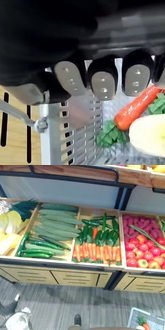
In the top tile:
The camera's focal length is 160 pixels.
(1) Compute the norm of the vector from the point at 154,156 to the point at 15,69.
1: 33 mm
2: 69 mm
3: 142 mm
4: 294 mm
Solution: 4
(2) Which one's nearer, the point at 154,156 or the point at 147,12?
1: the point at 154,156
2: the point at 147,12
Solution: 2
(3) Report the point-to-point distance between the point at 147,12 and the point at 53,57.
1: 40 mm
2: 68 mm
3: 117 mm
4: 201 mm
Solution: 1
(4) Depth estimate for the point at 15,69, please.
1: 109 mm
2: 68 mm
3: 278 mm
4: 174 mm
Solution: 2
